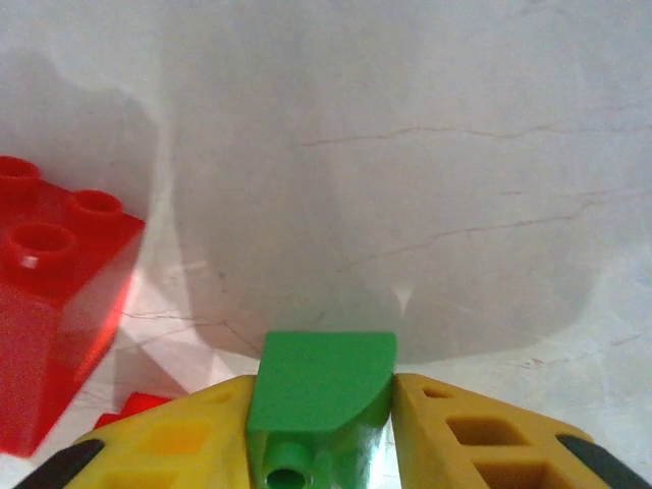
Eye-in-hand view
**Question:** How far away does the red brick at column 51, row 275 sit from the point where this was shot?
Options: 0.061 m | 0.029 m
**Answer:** 0.061 m

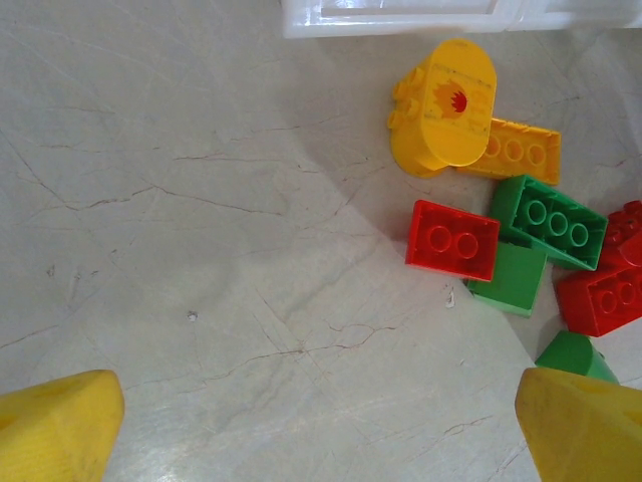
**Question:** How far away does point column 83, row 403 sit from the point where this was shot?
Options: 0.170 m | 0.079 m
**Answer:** 0.079 m

